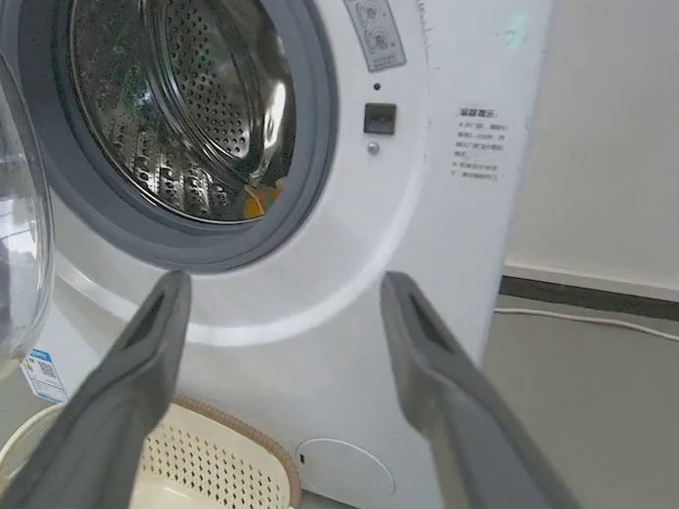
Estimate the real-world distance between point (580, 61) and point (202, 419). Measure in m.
Straight line: 0.740 m.
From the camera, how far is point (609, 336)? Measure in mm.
Close to 884 mm.
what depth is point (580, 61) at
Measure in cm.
It's roughly 76.3 cm from the lens.
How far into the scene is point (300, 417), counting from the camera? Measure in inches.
It's roughly 19.9 in from the lens.
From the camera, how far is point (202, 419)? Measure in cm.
About 53.0 cm from the camera.
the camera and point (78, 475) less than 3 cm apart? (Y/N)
N.
